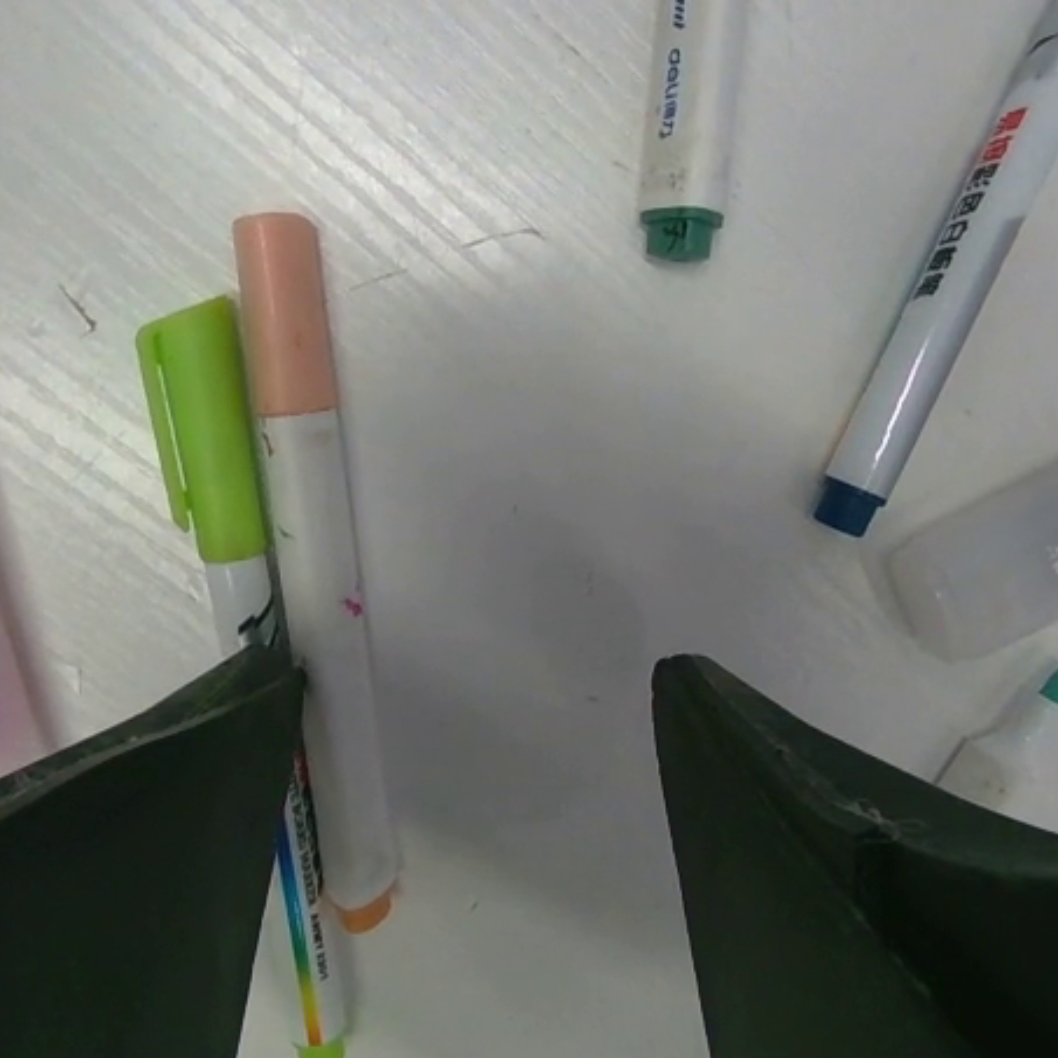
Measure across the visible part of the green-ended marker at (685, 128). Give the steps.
Actual size ≈ 1.2 cm
Edges: (648, 125), (731, 133)
Size in the image = √((731 - 648)² + (133 - 125)²) = 83 px
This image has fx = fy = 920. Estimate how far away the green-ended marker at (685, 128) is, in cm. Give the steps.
Depth = focal length × actual size / size in the image = 920 × 1.2 / 83 = 13.3 cm
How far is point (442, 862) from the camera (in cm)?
17.1
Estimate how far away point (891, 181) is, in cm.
14.5
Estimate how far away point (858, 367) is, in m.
0.151
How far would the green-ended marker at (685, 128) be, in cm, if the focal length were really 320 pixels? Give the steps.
Depth = focal length × actual size / size in the image = 320 × 1.2 / 83 = 4.6 cm
